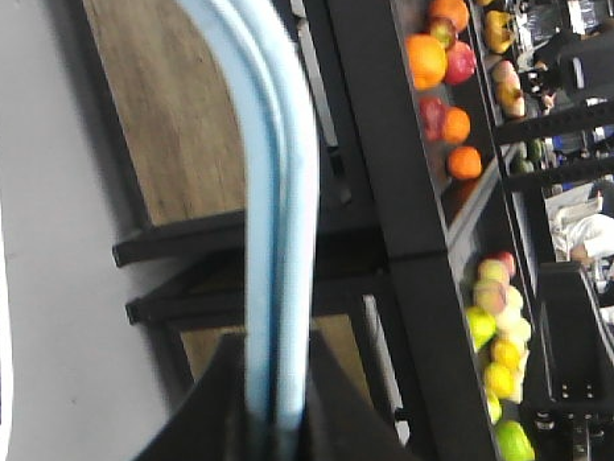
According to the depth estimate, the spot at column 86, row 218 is 138 centimetres from the camera.
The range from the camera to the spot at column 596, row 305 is 36 centimetres.
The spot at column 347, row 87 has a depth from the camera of 106 centimetres.
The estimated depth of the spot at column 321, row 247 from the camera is 126 centimetres.
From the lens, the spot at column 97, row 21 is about 129 centimetres away.
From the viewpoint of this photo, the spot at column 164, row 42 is 125 centimetres away.
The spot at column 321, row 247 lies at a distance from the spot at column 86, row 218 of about 52 centimetres.
